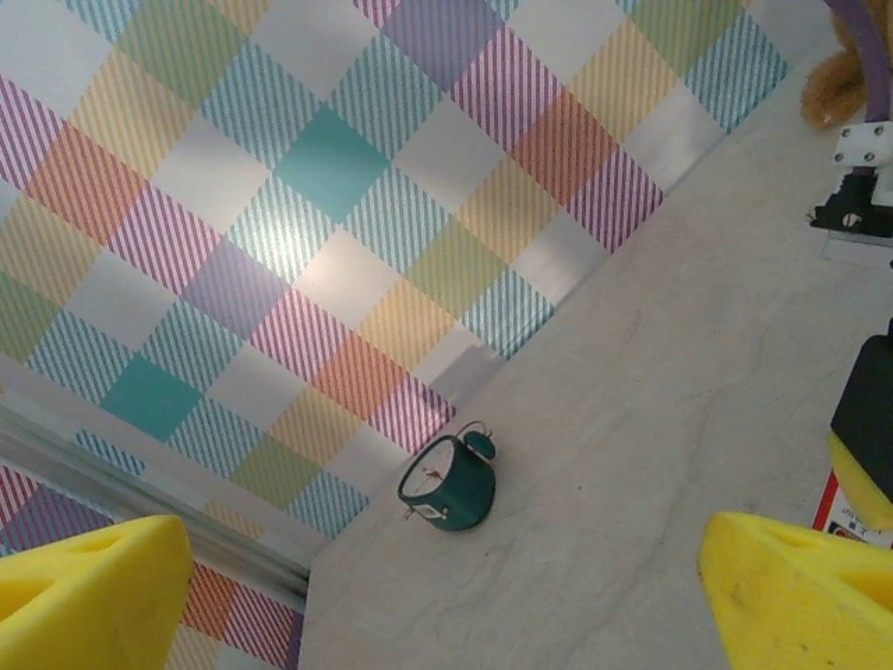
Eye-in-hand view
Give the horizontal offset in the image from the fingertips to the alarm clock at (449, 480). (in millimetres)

right: 10 mm

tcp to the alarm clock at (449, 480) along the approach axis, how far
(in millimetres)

321 mm

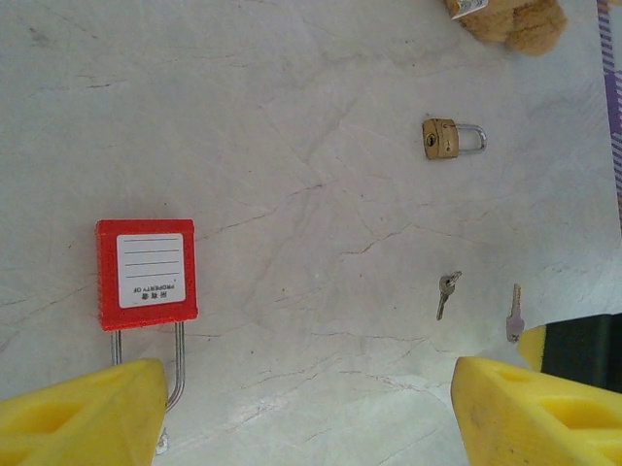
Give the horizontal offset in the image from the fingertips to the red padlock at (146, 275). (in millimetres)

left: 67 mm

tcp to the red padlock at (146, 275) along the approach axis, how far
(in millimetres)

68 mm

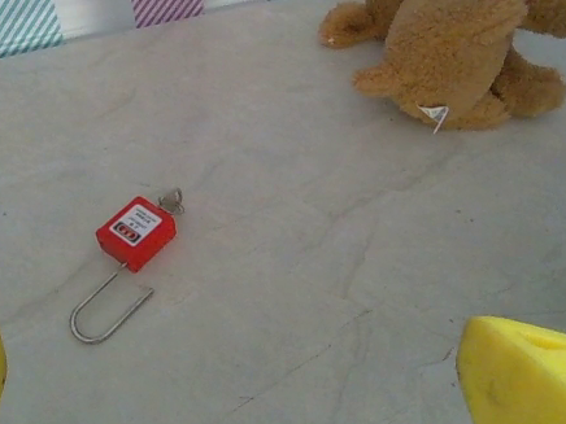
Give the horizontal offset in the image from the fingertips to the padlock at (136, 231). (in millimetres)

left: 64 mm

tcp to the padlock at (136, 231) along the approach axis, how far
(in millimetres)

238 mm

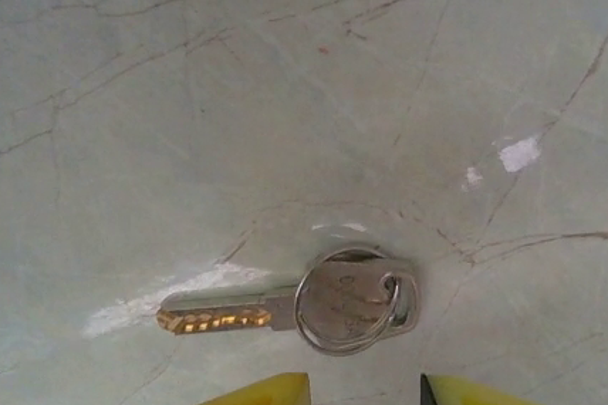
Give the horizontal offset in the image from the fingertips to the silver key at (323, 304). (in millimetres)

left: 9 mm

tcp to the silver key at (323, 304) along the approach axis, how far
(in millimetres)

23 mm

